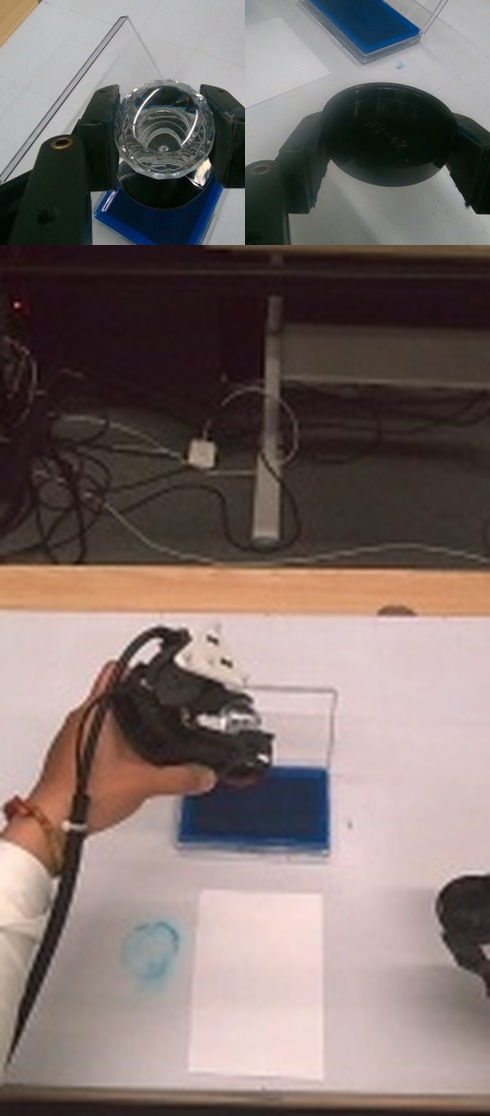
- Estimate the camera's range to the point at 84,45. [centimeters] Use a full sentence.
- The point at 84,45 appears at a camera distance of 28.9 centimetres.
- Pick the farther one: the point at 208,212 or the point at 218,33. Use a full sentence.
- Between the point at 208,212 and the point at 218,33, the object deeper in the scene is the point at 218,33.
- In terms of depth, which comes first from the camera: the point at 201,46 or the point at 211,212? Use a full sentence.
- Of the point at 201,46 and the point at 211,212, the one in front from the camera's view is the point at 211,212.
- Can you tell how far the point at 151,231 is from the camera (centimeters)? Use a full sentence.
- The distance between the lens and the point at 151,231 is 18.3 centimetres.
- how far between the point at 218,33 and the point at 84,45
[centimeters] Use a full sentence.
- A string stretched from the point at 218,33 to the point at 84,45 would measure 15.7 centimetres.
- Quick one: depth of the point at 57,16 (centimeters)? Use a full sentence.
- Seen from the camera, the point at 57,16 lies at a depth of 31.6 centimetres.
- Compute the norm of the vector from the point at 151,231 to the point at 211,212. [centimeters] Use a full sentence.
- distance from the point at 151,231 to the point at 211,212 is roughly 4.9 centimetres
